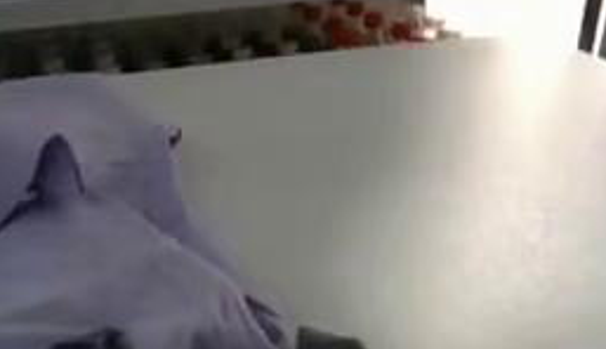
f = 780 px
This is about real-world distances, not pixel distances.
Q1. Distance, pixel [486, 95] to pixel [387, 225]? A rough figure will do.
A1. Roughly 14 centimeters.

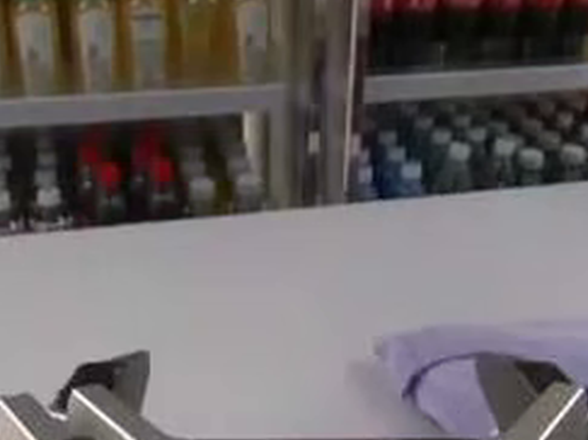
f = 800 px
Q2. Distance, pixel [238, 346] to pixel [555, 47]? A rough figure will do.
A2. Roughly 100 centimeters.

